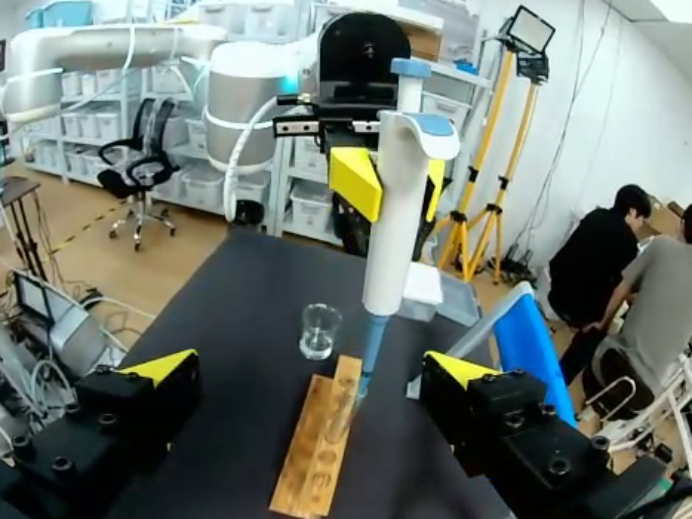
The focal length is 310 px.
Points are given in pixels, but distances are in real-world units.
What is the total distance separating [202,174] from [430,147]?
7.783 feet

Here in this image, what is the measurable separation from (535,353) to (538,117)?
2.368m

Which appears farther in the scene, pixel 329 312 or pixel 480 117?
pixel 480 117

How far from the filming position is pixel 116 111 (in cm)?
191.6

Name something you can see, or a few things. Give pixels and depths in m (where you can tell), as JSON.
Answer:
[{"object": "pipette", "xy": [394, 217], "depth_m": 0.152}, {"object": "clear test tube", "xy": [344, 411]}, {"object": "wooden rack", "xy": [314, 450]}]

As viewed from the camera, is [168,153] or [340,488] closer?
[340,488]

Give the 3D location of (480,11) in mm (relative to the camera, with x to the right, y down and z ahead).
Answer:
(1037, -1746, 1563)

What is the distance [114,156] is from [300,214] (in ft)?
5.563

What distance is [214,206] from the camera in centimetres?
214.1

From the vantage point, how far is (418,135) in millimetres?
110

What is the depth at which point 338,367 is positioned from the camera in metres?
0.440

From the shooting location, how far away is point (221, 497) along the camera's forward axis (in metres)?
0.303

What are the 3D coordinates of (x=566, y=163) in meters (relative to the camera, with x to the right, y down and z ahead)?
(1.846, -0.748, 2.020)

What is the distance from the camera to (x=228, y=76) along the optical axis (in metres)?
0.292

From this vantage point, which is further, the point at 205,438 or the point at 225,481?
the point at 205,438

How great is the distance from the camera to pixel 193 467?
325 mm

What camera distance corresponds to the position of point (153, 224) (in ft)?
6.714

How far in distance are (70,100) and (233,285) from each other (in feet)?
9.794
